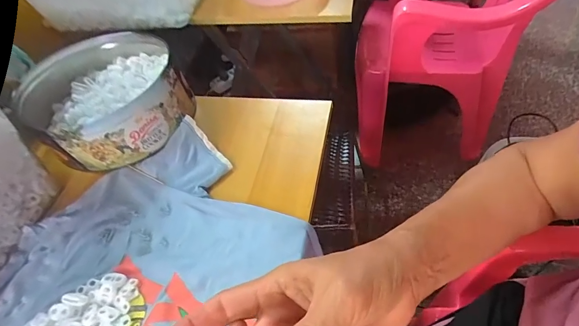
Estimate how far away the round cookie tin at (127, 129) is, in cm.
46.0
